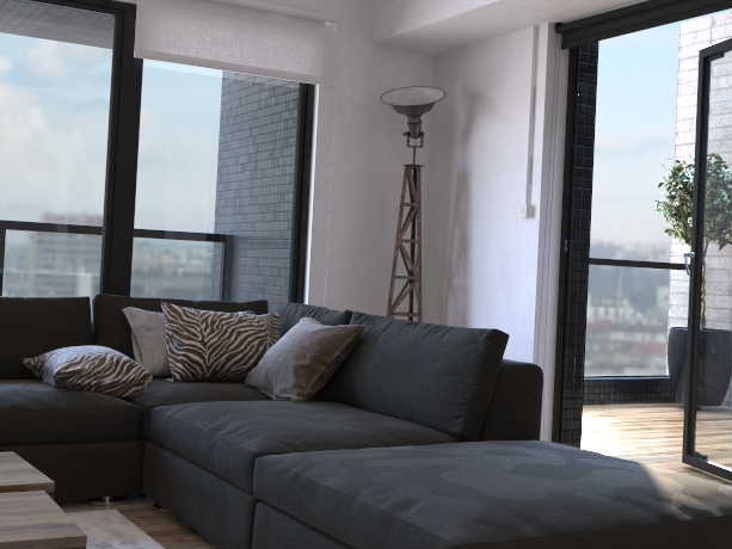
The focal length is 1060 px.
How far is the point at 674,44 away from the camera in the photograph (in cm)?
4203

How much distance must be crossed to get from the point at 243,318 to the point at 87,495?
1017mm

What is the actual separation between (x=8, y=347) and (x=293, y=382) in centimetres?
118

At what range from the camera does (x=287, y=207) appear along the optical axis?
17.8 feet

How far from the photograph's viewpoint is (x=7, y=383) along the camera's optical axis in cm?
394

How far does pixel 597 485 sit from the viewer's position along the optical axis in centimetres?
245

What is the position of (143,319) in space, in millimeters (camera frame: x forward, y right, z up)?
(4396, -907, -182)

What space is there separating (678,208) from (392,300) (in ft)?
10.4

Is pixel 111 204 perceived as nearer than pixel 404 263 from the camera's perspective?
Yes

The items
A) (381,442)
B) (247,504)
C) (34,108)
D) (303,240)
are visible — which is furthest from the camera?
(303,240)

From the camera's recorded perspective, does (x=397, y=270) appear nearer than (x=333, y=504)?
No

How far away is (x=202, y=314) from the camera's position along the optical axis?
14.2 feet

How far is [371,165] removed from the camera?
219 inches

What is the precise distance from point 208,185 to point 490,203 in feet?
4.56

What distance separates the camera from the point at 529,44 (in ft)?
16.3

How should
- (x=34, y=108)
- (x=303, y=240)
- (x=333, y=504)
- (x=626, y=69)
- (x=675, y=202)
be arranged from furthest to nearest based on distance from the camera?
(x=626, y=69) > (x=675, y=202) > (x=303, y=240) > (x=34, y=108) > (x=333, y=504)

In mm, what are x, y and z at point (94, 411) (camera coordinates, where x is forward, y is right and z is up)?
(3691, -925, -467)

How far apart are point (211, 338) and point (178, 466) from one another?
2.93ft

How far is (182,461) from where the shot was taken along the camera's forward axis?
344cm

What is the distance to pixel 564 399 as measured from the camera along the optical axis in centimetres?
496

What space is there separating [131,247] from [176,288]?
0.30 metres

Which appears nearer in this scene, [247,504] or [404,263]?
[247,504]

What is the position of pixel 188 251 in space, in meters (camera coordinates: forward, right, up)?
(5.19, -0.86, 0.11)
